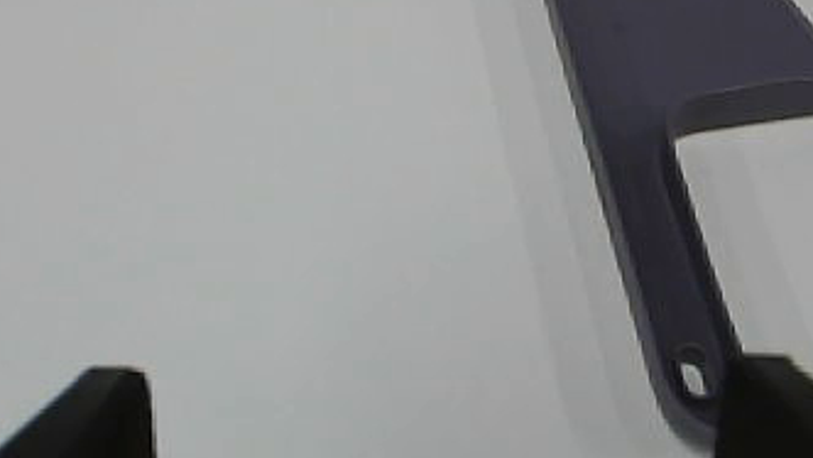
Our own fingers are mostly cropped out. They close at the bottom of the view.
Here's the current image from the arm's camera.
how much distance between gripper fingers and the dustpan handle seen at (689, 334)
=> around 292 mm
